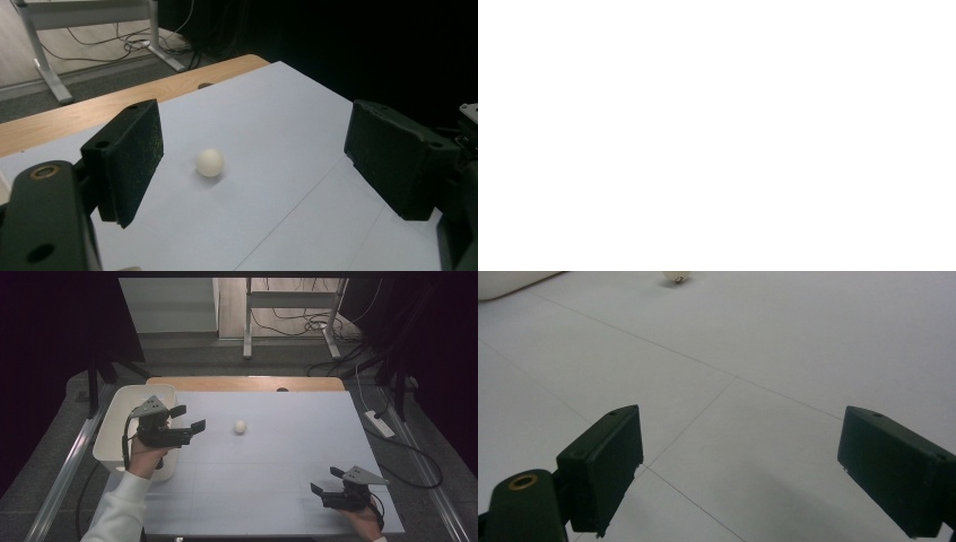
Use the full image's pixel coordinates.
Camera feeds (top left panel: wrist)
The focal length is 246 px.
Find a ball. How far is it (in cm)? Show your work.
Position in the image: (210, 162)
Edge pixels: (210, 148), (210, 177)
Apparent span = 177 - 148 = 29 px
Real span ≈ 4.0 cm
Depth = focal length × real span / apparent span = 246 × 4.0 / 29 = 33.9 cm
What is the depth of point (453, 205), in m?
0.069
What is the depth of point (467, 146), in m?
0.343
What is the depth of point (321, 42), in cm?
126.0
